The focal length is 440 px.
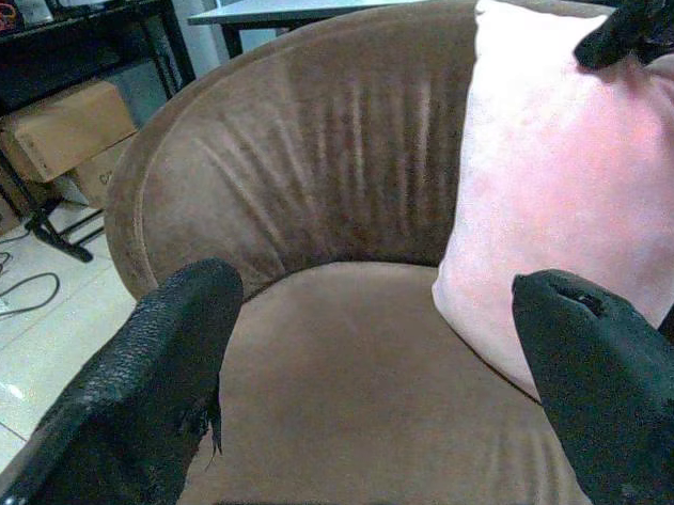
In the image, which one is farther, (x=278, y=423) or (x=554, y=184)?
(x=278, y=423)

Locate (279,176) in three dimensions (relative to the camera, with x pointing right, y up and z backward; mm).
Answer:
(-89, 117, -670)

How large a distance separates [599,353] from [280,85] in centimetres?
65.4

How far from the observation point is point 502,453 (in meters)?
0.439

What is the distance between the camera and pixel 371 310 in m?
0.628

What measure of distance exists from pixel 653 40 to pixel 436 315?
386mm

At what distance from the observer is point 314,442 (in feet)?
1.535

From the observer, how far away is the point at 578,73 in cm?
38.6

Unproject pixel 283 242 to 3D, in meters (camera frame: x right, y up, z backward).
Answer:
(-0.087, 0.016, -0.710)

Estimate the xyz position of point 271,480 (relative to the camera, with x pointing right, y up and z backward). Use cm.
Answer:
(-6.7, -23.7, -44.8)

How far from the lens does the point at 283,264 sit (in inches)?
28.78

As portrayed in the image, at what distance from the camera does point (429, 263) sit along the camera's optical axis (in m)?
0.697

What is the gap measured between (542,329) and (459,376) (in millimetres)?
457

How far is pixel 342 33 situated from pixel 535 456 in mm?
607

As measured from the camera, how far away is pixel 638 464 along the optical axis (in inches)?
2.52

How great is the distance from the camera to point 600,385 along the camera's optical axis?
72 millimetres

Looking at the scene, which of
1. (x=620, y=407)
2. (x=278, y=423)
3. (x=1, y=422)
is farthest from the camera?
(x=1, y=422)

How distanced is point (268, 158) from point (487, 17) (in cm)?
34.7

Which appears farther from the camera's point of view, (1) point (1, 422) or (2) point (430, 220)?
(1) point (1, 422)

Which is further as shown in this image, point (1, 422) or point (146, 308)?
point (1, 422)

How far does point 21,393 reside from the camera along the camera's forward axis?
1120 millimetres

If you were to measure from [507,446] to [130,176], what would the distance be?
0.579m

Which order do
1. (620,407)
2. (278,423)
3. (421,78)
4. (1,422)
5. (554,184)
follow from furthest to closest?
(1,422) > (421,78) > (278,423) > (554,184) > (620,407)
